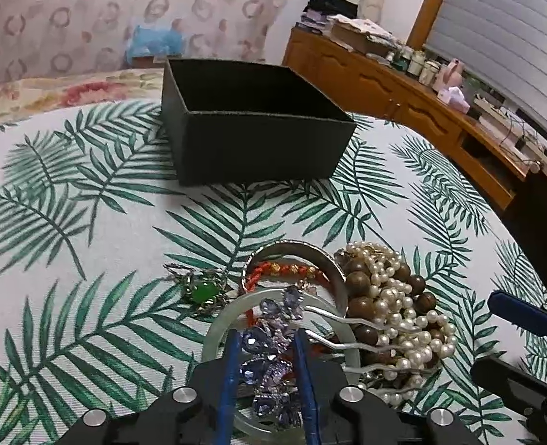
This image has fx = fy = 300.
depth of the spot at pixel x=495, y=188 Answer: 38.2 in.
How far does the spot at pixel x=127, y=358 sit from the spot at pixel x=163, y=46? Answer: 78.4 in.
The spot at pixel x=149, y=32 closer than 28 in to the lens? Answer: No.
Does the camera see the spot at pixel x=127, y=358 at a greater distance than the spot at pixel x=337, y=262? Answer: No.
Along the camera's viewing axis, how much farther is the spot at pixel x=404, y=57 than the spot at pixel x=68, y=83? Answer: 24.1 in.
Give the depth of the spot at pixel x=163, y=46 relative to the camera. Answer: 61.9 in.
